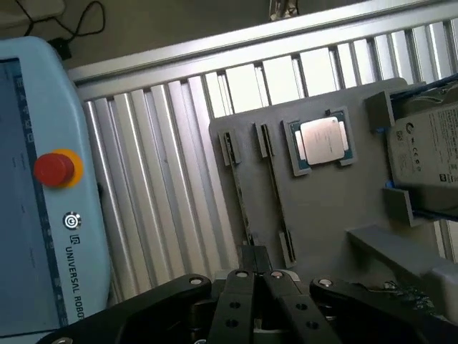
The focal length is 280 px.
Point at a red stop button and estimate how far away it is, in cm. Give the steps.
Location: (53, 168)
Opposite edges: (54, 153), (54, 186)
Size in the image = 186 - 153 = 33 px
Physical size ≈ 2.9 cm
Distance = focal length · physical size / size in the image = 280 · 2.9 / 33 = 24.6 cm
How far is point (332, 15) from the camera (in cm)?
28.9
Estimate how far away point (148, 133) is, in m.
0.299
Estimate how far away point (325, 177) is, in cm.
29.0
